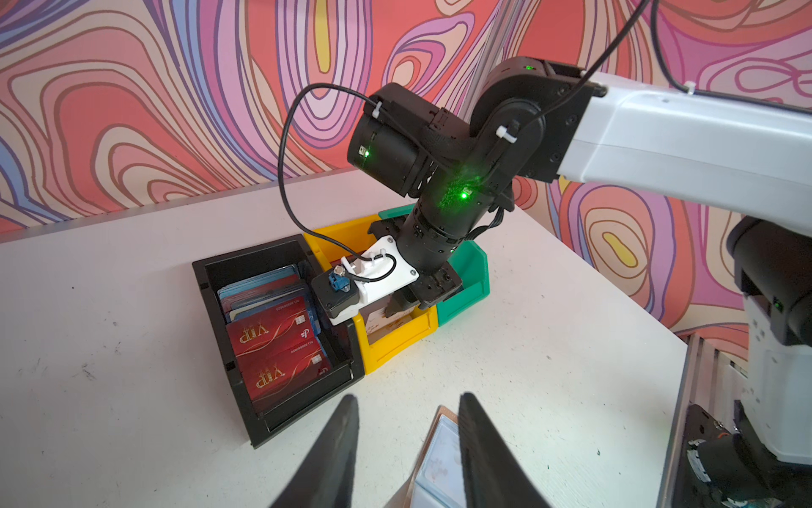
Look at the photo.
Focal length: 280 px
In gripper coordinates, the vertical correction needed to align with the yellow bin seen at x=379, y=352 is 16.5 centimeters down.
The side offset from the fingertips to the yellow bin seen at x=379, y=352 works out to 3.4 centimeters left.
